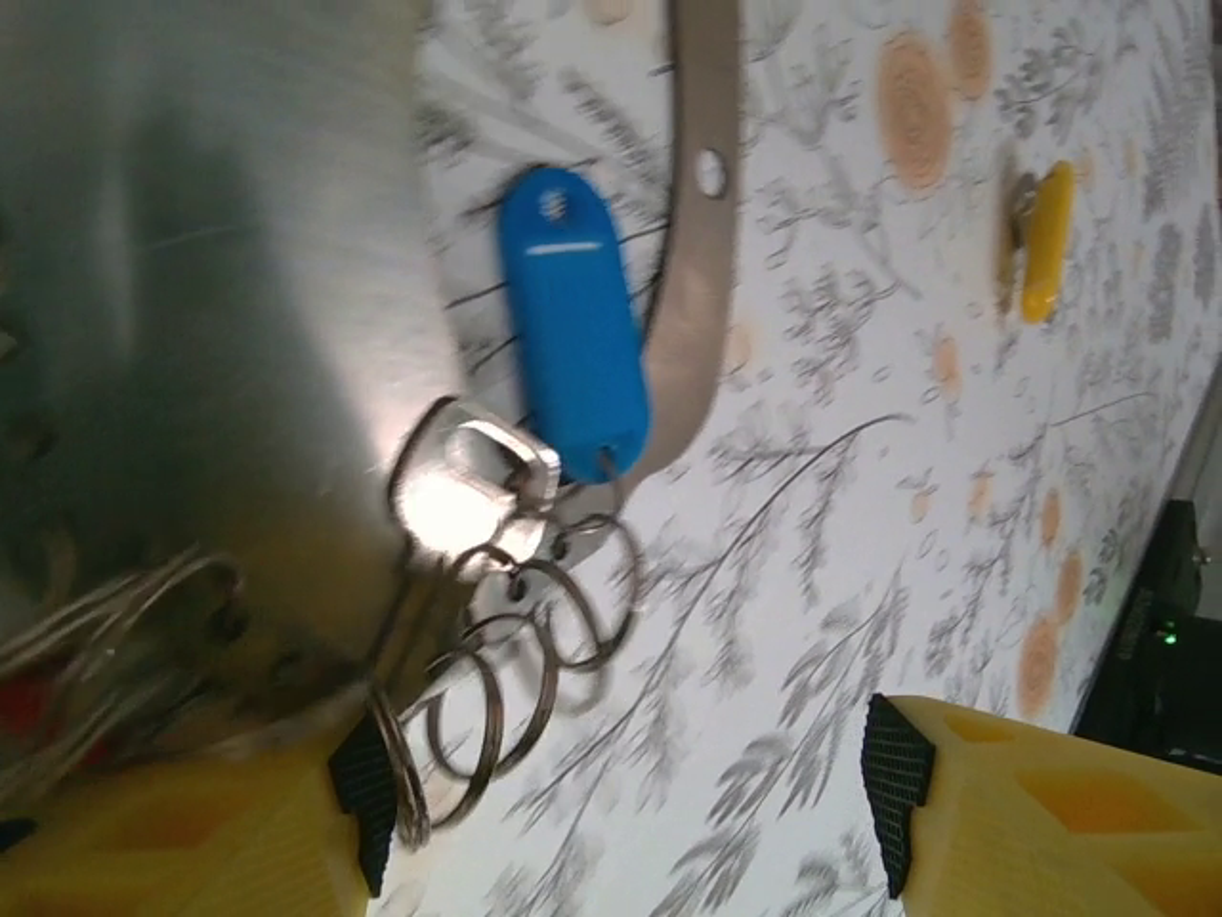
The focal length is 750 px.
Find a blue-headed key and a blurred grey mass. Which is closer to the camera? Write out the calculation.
Blue-headed key: pixel (569, 316), depth ≈ 11.4 cm
Blurred grey mass: pixel (193, 287), depth ≈ 8.3 cm
Comparison: 8.3 < 11.4
Answer: blurred grey mass
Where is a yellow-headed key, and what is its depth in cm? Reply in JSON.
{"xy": [1045, 237], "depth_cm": 22.1}
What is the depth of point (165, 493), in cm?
8.2
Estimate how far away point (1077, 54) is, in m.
0.267
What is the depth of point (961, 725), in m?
0.081
